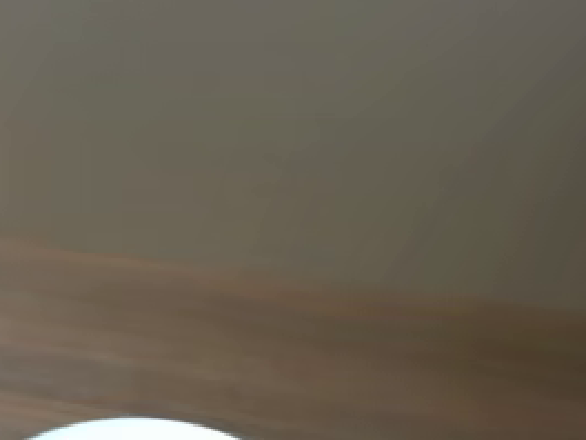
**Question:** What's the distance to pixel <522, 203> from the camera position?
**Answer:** 605mm

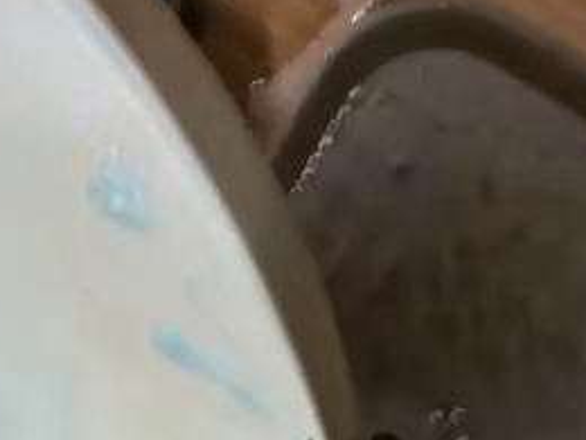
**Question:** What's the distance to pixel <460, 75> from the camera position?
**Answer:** 239mm

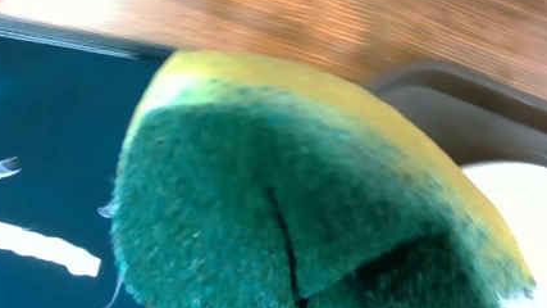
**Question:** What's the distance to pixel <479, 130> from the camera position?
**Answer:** 237mm

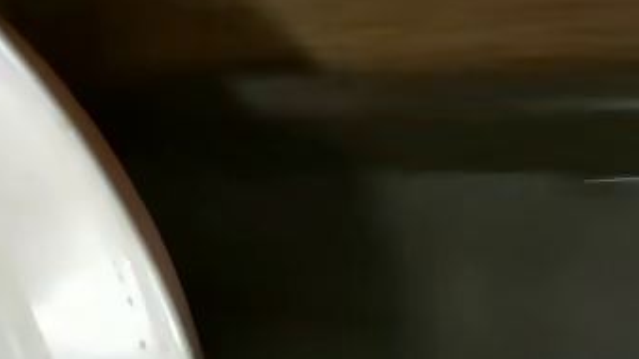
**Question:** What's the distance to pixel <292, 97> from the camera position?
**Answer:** 105mm

